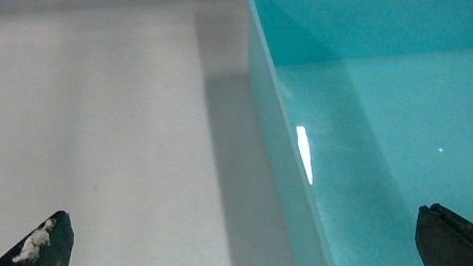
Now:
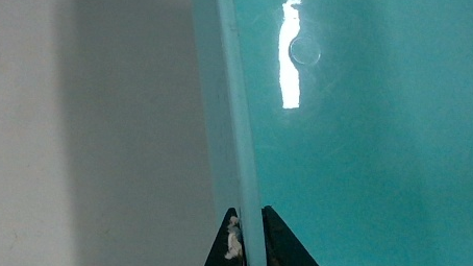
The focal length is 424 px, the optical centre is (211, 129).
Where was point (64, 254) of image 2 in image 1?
out of view
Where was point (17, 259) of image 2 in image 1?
out of view
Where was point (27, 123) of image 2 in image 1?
[195, 183]
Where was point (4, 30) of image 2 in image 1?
[174, 126]
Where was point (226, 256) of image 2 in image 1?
on the gripper
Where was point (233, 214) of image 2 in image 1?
on the gripper
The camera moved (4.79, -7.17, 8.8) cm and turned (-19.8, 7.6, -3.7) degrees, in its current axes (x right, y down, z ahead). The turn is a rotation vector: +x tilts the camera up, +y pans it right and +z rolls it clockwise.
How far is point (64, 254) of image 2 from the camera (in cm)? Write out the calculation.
In image 1: out of view, so can't triangulate
Depth by eye ≈ 22.3 cm
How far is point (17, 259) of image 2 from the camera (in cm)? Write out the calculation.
In image 1: out of view, so can't triangulate
Depth by eye ≈ 21.9 cm
